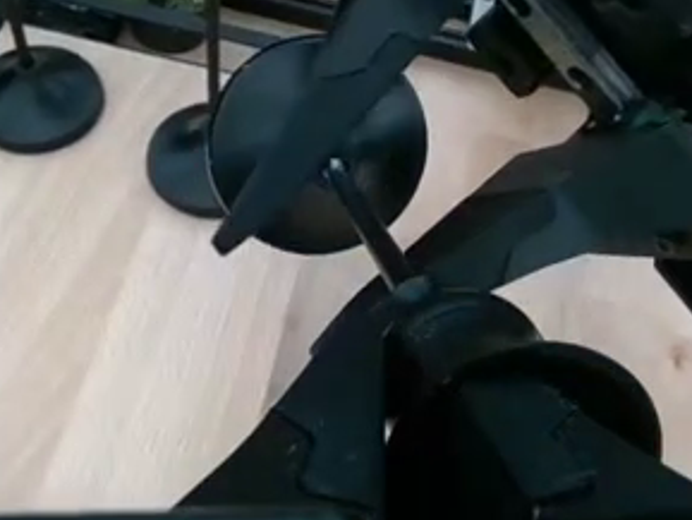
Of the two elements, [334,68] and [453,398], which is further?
[334,68]

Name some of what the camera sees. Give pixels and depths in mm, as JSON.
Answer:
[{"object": "candle stick holder", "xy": [379, 144], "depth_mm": 170}]

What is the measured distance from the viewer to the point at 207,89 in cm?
40.8

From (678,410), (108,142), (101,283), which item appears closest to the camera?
(101,283)

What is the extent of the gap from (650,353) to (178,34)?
382 mm

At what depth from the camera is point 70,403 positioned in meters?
0.323

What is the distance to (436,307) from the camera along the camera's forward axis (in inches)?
4.24

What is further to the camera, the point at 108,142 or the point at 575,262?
the point at 575,262

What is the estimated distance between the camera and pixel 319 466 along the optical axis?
2.59 inches

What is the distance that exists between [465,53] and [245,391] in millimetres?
406

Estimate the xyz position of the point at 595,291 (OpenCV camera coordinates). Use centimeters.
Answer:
(17.7, 2.1, 56.4)

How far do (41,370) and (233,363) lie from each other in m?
0.081

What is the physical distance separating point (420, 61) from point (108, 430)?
1.439 feet

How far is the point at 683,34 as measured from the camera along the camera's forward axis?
0.142 meters

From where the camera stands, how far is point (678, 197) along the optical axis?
0.143m

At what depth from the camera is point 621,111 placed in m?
0.155

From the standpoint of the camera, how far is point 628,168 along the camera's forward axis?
0.468ft

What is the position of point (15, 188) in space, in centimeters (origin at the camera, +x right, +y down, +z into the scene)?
(-16.1, -3.5, 36.8)
